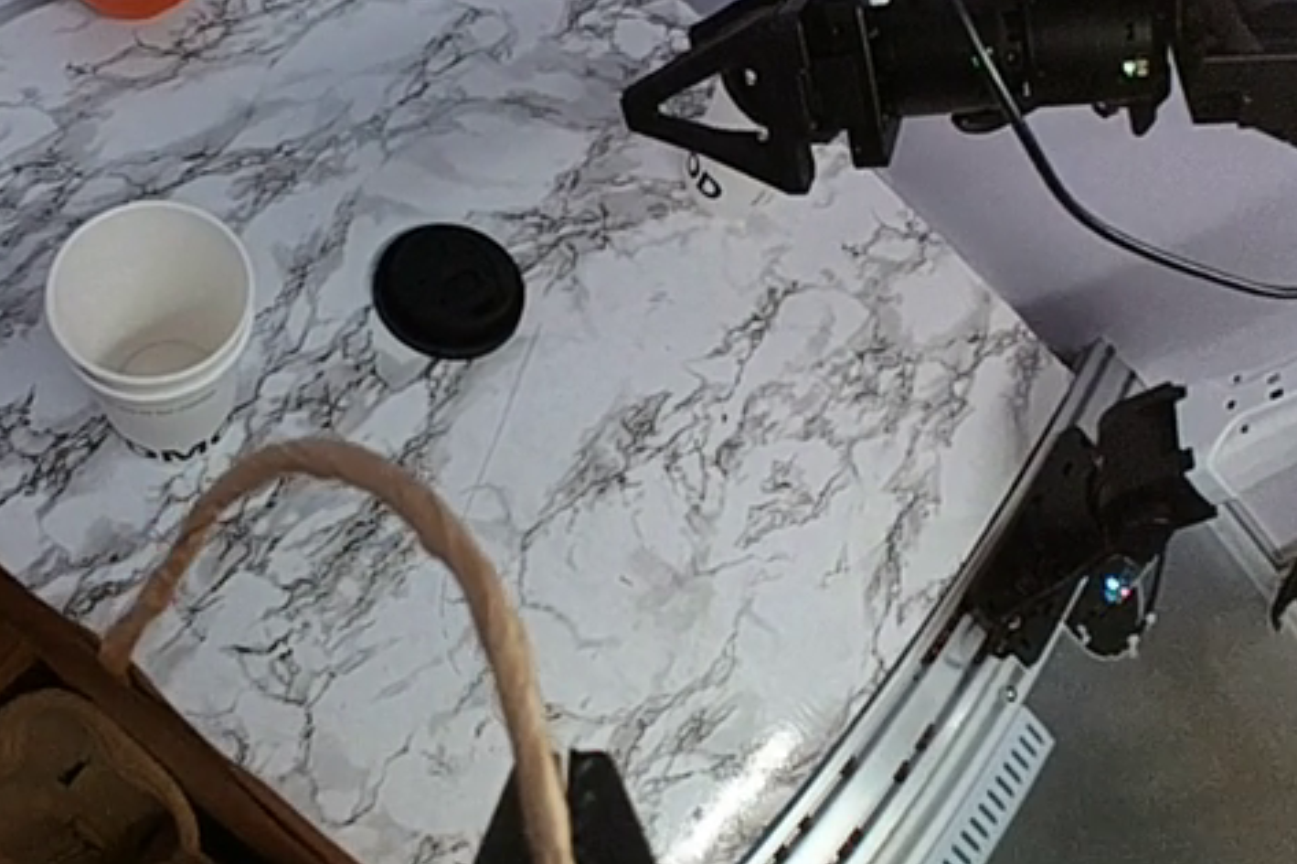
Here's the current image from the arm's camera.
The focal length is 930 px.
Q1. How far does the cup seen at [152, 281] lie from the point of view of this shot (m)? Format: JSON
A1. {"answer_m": 0.390}

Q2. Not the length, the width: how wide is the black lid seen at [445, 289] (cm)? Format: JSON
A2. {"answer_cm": 8.5}

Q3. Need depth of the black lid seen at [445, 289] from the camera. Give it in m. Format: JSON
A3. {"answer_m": 0.525}

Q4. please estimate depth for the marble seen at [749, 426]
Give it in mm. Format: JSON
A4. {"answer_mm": 551}

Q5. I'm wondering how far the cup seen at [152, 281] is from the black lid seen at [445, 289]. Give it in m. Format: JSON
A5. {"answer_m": 0.179}

